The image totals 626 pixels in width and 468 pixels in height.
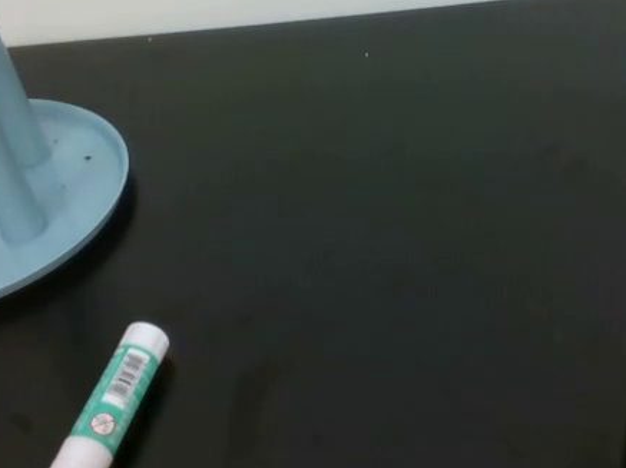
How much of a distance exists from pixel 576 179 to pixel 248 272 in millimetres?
170

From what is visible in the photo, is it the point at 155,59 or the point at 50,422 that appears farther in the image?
the point at 155,59

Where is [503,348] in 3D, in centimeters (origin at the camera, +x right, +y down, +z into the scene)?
(7.8, 4.7, 35.6)

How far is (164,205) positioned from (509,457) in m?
0.214

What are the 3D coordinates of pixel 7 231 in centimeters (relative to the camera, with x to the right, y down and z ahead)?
(-14.4, -0.2, 41.7)

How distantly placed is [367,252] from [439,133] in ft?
0.328

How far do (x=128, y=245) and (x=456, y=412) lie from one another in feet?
0.589

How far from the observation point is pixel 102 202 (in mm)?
434

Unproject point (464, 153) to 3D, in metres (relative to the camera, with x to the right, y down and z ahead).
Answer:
(0.080, -0.042, 0.453)

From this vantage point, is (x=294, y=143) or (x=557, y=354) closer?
(x=557, y=354)

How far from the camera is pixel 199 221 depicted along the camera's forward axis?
16.93 inches

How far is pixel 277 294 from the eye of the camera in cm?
38.9

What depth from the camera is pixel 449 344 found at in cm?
36.0

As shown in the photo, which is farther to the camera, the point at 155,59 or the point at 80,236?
the point at 155,59

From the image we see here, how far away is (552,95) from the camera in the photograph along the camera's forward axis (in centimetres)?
48.6

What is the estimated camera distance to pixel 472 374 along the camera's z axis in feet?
1.139

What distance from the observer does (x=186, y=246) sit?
0.416 m

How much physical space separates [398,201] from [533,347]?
10.8 centimetres

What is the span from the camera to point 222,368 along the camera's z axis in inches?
14.18

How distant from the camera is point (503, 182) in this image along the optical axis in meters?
0.433

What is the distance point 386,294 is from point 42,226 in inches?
6.74
